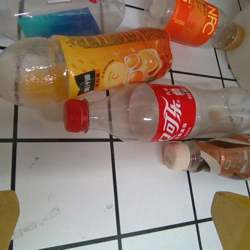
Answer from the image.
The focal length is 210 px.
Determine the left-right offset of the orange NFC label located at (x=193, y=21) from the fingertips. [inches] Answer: right 4.0
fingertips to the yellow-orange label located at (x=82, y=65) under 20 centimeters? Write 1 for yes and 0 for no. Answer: 1
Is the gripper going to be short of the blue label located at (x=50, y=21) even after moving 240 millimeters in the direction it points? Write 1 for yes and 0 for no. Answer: 0
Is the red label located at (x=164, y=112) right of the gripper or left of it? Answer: right
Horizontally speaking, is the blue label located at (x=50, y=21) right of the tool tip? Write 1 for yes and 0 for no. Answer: 0
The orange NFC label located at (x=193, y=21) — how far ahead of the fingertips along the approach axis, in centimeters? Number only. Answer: 22.4
